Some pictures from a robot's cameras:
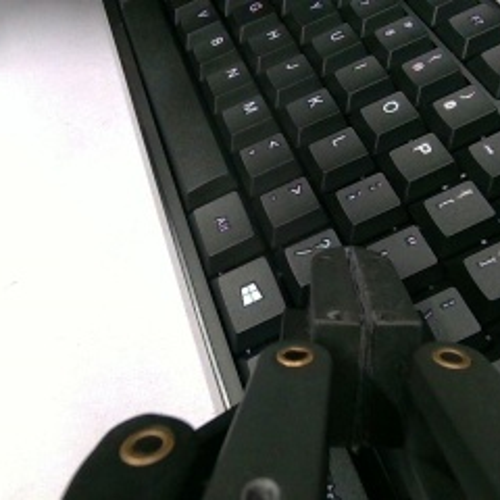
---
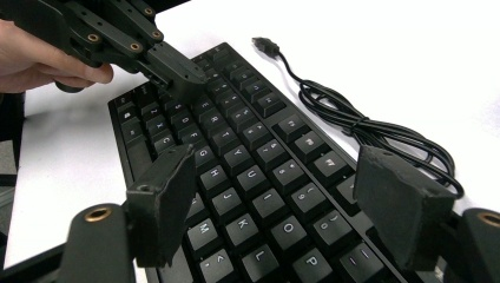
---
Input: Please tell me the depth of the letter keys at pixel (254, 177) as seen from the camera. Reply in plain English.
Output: I'd estimate 150 millimetres.
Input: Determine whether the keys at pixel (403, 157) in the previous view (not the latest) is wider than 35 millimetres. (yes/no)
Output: no
